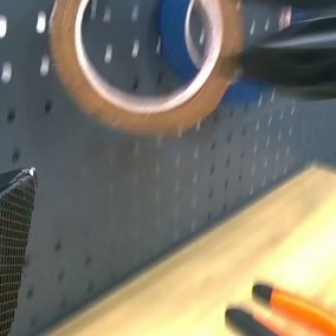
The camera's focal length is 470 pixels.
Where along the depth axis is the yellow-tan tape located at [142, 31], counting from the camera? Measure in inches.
11.4
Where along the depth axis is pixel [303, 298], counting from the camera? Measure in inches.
13.3
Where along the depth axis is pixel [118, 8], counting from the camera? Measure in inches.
10.6
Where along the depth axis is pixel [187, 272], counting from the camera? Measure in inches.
15.1
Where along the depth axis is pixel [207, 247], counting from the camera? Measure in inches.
16.2
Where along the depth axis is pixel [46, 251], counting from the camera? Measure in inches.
11.9
